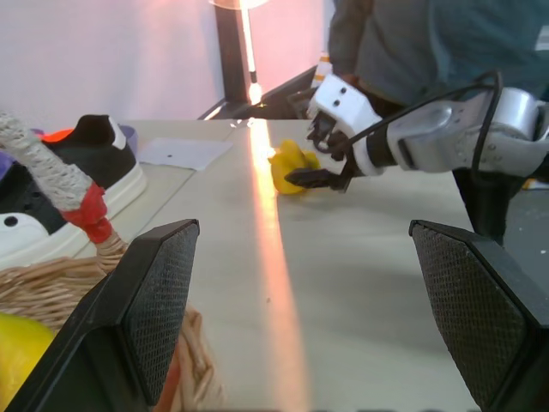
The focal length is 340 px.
[request] What depth does the camera see the spot at (437, 295) at? (Unit: inches) Answer in a sentence.
[reply] From the look of it, the spot at (437, 295) is 3.5 in from the camera.
[request] What depth does the camera see the spot at (461, 265) at? (Unit: inches) Answer in a sentence.
[reply] From the look of it, the spot at (461, 265) is 3.0 in from the camera.
[request] What depth does the camera see the spot at (534, 153) at? (Unit: inches) Answer in a sentence.
[reply] From the look of it, the spot at (534, 153) is 10.4 in from the camera.
[request] What depth does the camera see the spot at (92, 258) at? (Unit: inches) Answer in a sentence.
[reply] From the look of it, the spot at (92, 258) is 8.4 in from the camera.
